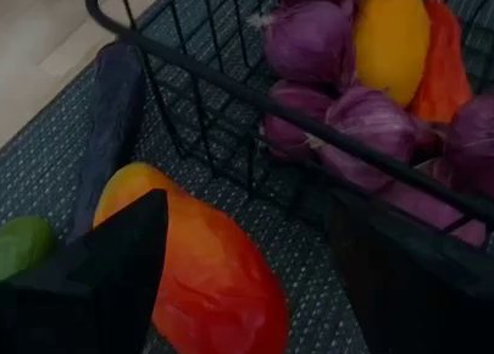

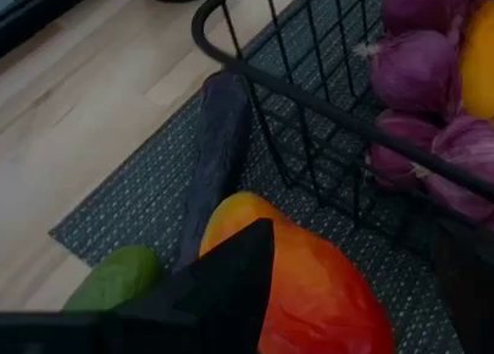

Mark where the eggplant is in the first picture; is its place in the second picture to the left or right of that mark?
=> Right.
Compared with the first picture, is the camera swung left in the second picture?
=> Yes.
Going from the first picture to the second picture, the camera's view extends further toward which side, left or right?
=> Left.
